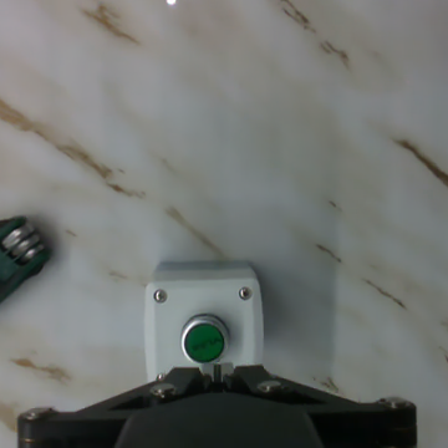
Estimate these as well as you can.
Q: narrower than 1 centimetre, the green button?
A: no
Q: distance from camera to the green button (centimeters)? No need to be exact.
A: 33 centimetres
